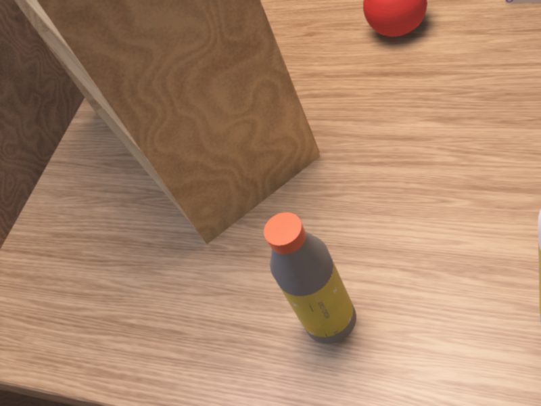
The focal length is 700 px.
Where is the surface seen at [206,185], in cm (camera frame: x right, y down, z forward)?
(-6.4, -1.8, 70.0)

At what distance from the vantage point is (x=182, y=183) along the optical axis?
26.77 inches

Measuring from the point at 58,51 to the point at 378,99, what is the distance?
14.55 inches

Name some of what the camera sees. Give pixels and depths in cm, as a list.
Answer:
- bottle [309,279]: 55.3 cm

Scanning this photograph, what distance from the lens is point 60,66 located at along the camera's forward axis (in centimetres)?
92.3

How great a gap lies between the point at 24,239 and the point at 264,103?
1.180 feet

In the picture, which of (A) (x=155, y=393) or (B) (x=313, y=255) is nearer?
(B) (x=313, y=255)

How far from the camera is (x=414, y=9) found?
80.2cm

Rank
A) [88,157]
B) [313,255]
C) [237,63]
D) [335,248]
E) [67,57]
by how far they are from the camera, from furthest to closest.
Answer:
1. [88,157]
2. [67,57]
3. [335,248]
4. [237,63]
5. [313,255]

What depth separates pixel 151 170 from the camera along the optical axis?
0.829 metres

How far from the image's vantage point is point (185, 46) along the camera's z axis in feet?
1.947

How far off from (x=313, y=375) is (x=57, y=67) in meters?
0.545

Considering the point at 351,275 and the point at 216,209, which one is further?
the point at 216,209

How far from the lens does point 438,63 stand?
0.802 metres

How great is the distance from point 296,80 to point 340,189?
0.186 meters

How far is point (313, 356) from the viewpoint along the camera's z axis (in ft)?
2.085

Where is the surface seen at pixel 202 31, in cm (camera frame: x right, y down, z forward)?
(-5.8, -14.6, 59.5)

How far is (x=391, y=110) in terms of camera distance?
2.564 feet
